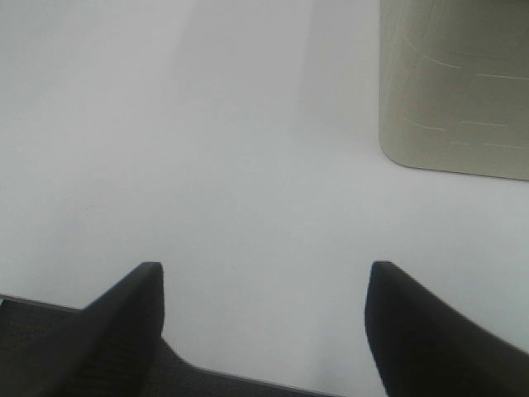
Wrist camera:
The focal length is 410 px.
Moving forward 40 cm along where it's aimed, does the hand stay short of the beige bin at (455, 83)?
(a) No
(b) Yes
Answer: a
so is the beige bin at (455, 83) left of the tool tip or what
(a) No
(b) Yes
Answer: a
